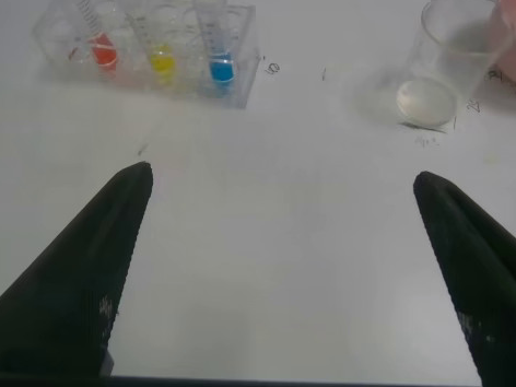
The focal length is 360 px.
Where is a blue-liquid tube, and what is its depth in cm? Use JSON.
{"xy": [208, 19], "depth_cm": 32.4}
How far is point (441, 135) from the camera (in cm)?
37.9
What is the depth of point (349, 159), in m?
0.374
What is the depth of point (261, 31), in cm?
46.7
